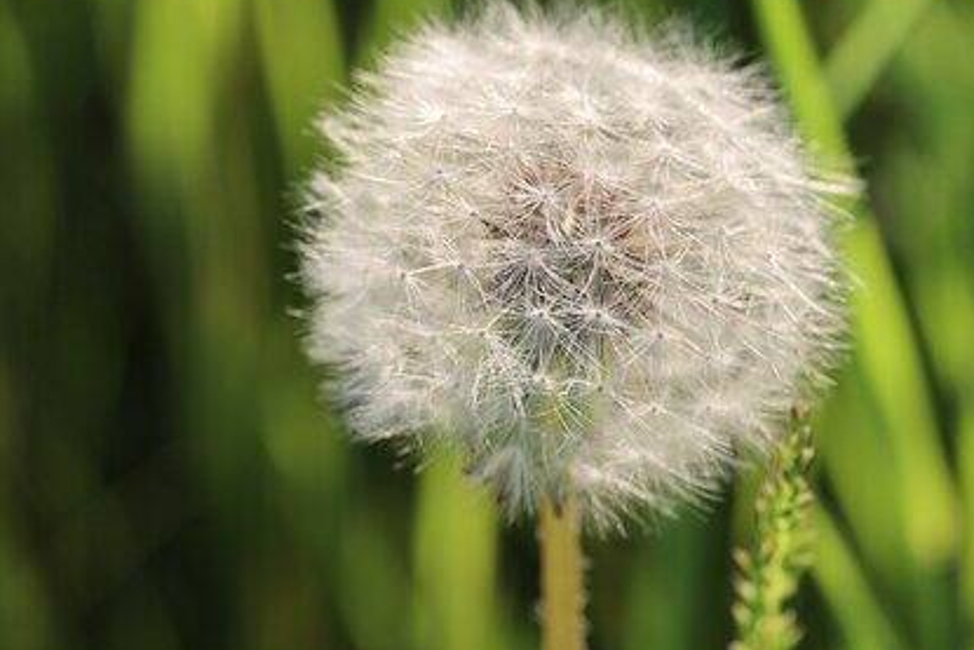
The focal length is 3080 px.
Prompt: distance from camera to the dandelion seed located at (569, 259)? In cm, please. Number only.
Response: 23.6

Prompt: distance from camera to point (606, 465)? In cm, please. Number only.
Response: 22.9

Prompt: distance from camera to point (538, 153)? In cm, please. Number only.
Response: 24.1

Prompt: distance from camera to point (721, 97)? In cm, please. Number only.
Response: 25.0

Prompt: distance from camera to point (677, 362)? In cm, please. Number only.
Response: 23.4

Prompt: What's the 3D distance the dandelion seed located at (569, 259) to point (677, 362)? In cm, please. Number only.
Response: 1.1

